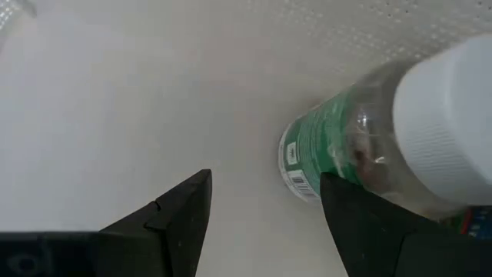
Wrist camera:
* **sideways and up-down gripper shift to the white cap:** 4.6cm to the right, 4.3cm up
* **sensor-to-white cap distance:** 7.1cm
